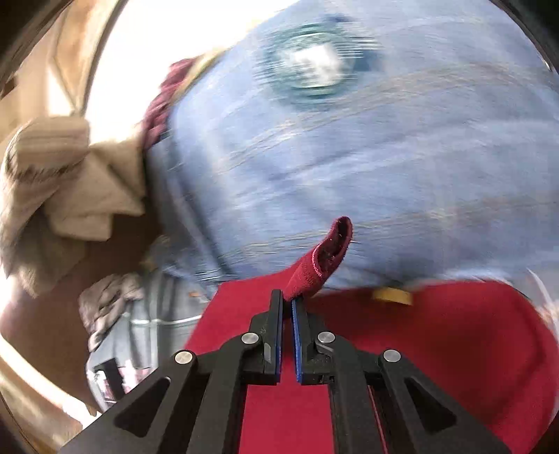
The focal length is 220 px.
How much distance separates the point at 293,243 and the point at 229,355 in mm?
267

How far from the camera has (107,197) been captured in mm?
409

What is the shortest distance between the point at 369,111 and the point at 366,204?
0.115 meters

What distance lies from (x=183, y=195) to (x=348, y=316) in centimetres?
38.1

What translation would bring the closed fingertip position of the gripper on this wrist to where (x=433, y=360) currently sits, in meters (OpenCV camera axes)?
(0.151, 0.088, 0.023)

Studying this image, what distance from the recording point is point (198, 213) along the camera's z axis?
419 mm

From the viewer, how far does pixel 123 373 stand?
28.2 cm

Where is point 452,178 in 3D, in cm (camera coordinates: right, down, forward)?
(19.3, -6.7, 18.3)

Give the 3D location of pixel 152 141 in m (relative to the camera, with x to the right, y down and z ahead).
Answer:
(-0.326, -0.241, 0.429)

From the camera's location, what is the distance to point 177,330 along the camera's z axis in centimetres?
37.5

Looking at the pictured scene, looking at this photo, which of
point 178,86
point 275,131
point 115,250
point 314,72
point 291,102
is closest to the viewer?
point 314,72

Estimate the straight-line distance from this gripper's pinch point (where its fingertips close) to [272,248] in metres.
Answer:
0.224

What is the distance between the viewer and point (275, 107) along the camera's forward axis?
0.259 meters

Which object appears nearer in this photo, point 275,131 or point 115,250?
point 275,131

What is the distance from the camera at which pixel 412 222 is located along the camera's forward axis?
0.749 ft

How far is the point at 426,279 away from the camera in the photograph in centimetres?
24.3

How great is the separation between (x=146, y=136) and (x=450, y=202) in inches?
25.61

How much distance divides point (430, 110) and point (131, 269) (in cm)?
70.6

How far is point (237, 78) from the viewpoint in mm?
265

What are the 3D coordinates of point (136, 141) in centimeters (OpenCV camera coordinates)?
(-42.1, -27.6, 46.7)

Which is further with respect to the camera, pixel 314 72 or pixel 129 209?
pixel 129 209

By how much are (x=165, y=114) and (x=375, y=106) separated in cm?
44.1

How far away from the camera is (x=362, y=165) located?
0.238m

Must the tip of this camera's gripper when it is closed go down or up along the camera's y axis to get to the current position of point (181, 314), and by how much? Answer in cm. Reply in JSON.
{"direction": "down", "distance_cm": 12.5}

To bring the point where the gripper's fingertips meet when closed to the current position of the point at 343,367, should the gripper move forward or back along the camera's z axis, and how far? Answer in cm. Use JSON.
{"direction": "back", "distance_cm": 6.9}

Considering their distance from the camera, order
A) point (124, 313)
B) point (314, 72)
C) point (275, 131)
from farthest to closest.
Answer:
point (124, 313)
point (275, 131)
point (314, 72)
